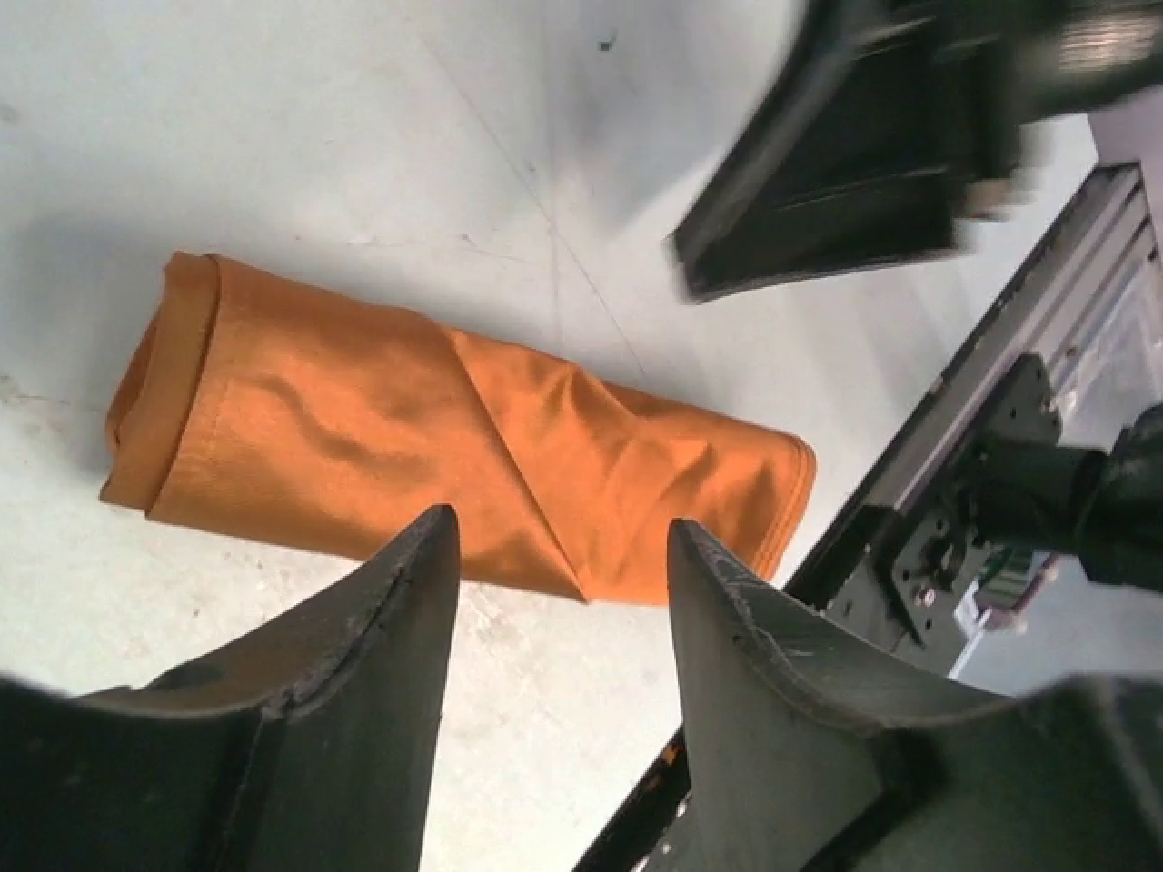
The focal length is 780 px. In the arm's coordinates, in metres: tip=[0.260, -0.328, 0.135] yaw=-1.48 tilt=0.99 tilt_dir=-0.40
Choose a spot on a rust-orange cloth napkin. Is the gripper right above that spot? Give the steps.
Rust-orange cloth napkin: pixel (317, 413)
Spot straight below the gripper: (366, 487)
Error right in the image ≈ -0.016 m
Error up in the image ≈ 0.023 m
Image right, in the arm's axes = (cos(yaw), sin(yaw)) = (cos(-1.48), sin(-1.48)) = (0.091, -0.996)
Image up, in the arm's axes = (-sin(yaw), cos(yaw)) = (0.996, 0.091)
Move = error right * image right + error up * image up = -0.016 * (0.091, -0.996) + 0.023 * (0.996, 0.091) = (0.021, 0.018) m
Goal = tip + move = (0.260, -0.328) + (0.021, 0.018) = (0.281, -0.310) m
Length of the move = sqrt(0.021^2 + 0.018^2) = 0.028 m
Lined up (within 0.02 m)? 0.028 >= 0.02, so no
